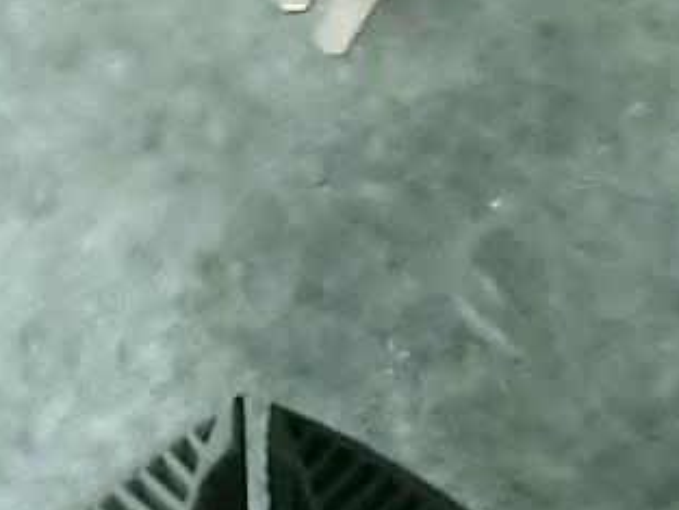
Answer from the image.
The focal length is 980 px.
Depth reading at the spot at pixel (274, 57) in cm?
The camera is separated from the spot at pixel (274, 57) by 12.3 cm.

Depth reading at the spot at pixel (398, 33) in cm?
The spot at pixel (398, 33) sits 12.0 cm from the camera.

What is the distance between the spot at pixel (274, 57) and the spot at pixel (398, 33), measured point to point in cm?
The distance of the spot at pixel (274, 57) from the spot at pixel (398, 33) is about 1.6 cm.

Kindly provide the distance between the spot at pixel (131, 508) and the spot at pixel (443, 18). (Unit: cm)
Measured point to point, the spot at pixel (131, 508) and the spot at pixel (443, 18) are 6.7 cm apart.

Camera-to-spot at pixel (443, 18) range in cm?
Looking through the camera, the spot at pixel (443, 18) is about 11.9 cm away.

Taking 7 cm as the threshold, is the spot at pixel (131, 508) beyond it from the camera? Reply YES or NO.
YES

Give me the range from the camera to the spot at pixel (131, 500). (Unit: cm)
The depth of the spot at pixel (131, 500) is 10.2 cm.

